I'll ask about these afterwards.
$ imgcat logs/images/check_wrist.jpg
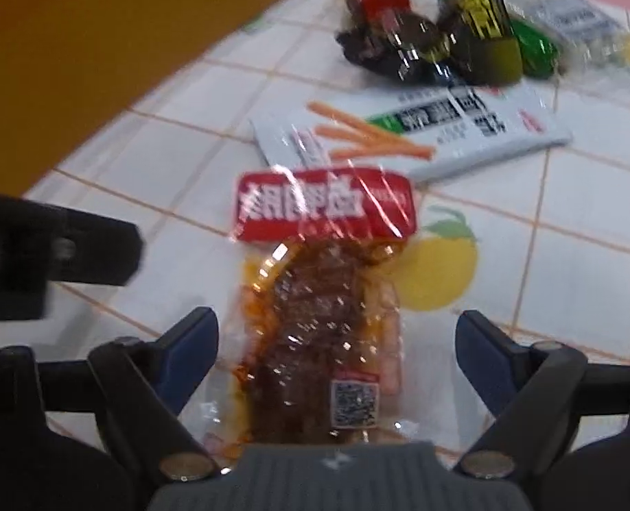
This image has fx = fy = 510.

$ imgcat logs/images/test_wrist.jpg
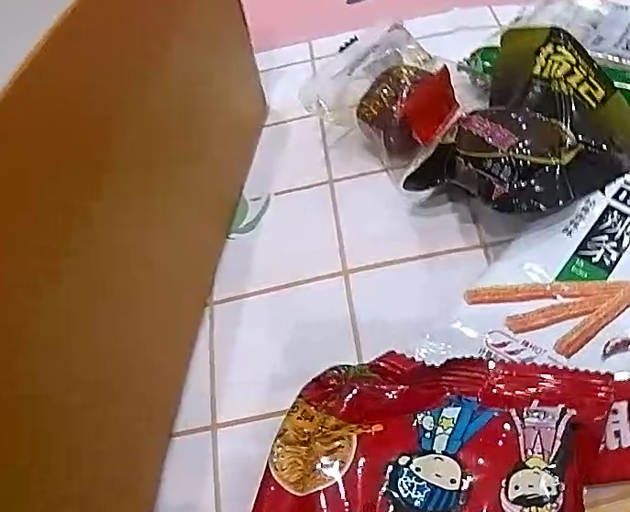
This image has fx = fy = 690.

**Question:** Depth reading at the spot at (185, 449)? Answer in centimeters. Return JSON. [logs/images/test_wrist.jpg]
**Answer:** {"result_cm": 20.5}

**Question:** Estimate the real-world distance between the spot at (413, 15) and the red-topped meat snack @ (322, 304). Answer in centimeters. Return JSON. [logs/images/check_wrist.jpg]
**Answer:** {"result_cm": 16.6}

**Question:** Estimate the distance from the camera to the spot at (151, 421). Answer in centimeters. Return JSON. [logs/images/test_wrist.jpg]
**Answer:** {"result_cm": 19.6}

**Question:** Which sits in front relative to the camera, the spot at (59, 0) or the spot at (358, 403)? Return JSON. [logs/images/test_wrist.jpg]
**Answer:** {"result": "spot at (358, 403)"}

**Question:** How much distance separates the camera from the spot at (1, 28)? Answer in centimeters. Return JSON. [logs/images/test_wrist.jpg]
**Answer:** {"result_cm": 29.5}

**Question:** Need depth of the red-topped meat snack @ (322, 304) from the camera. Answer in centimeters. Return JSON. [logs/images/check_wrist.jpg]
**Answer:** {"result_cm": 14.0}

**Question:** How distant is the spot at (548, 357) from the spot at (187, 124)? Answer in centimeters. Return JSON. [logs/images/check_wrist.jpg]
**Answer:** {"result_cm": 20.5}

